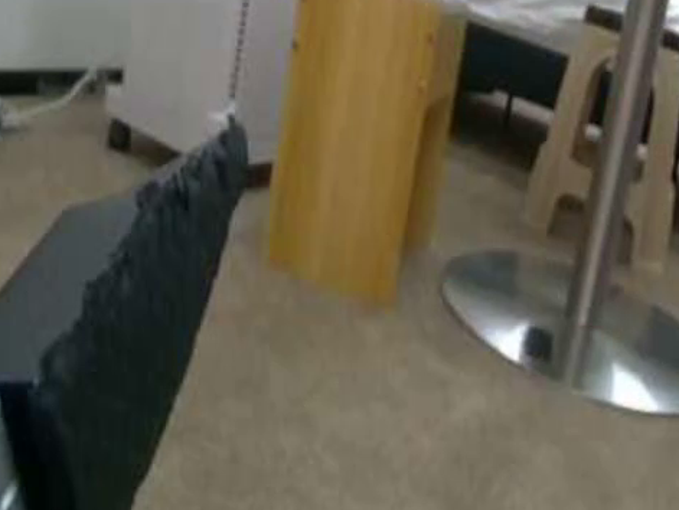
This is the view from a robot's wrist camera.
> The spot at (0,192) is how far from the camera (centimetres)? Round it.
136 cm
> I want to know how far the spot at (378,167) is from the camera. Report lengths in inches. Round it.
44 in
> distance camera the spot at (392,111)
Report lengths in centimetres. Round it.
108 cm
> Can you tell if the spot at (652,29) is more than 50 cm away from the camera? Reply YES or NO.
YES
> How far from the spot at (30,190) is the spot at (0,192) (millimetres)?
46 mm
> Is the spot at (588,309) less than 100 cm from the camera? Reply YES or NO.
NO
